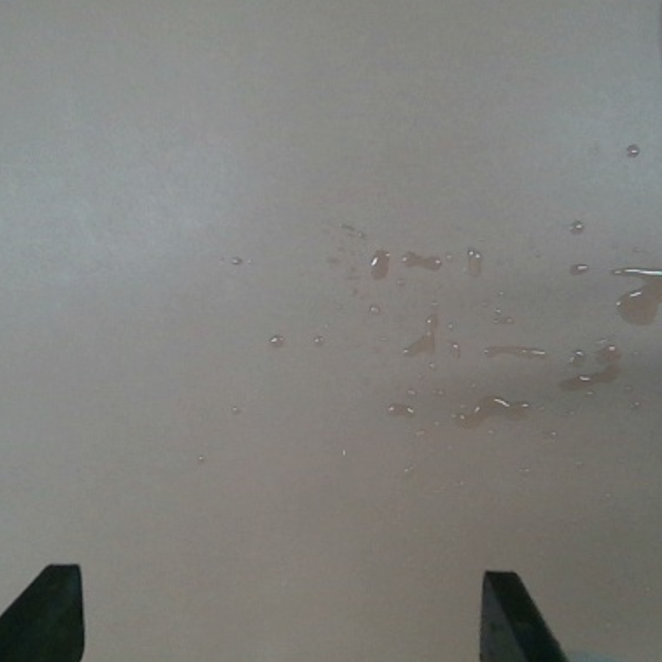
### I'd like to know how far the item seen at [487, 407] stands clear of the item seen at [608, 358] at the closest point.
34 mm.

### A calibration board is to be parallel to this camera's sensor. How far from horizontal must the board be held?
8 deg.

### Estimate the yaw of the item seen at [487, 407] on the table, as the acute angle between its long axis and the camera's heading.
76 deg.

